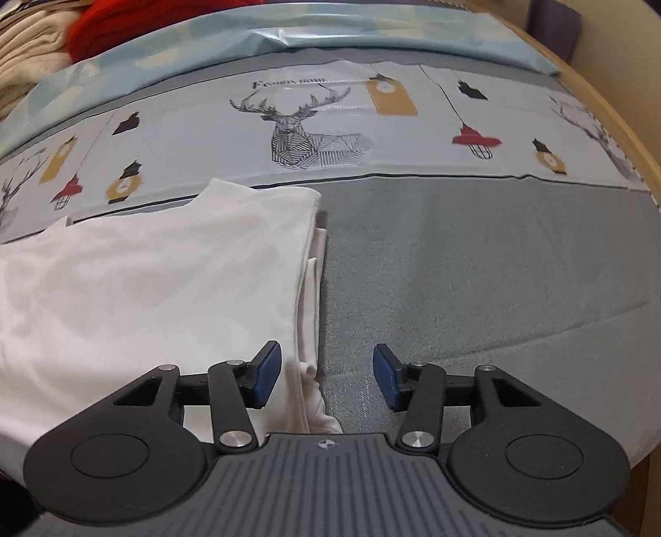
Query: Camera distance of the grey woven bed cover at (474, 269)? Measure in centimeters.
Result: 26.4 centimeters
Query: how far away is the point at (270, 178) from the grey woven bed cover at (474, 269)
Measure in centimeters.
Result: 23.0 centimeters
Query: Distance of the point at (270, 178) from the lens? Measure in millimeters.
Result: 321 millimeters
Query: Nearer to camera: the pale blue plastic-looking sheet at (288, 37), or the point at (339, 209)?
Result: the point at (339, 209)
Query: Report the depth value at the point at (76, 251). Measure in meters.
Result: 0.263 meters
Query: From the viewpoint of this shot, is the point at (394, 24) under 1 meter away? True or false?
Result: true
